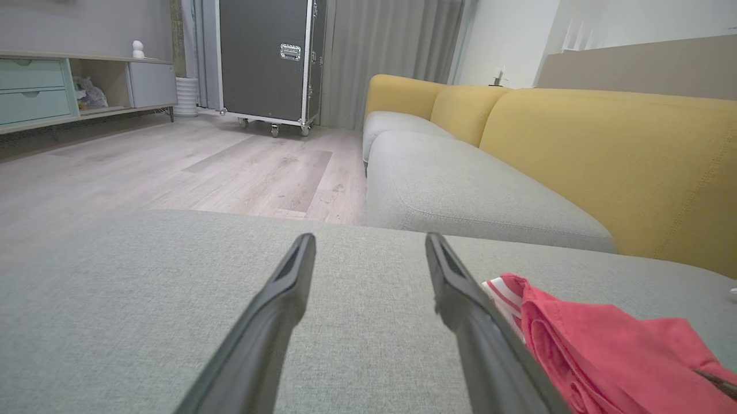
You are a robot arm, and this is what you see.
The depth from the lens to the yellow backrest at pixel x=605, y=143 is 30.7 inches.
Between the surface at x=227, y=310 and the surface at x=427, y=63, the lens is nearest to the surface at x=227, y=310.
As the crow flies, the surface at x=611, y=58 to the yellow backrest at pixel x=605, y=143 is 27.6 inches.
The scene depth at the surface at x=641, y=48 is 39.6 inches.
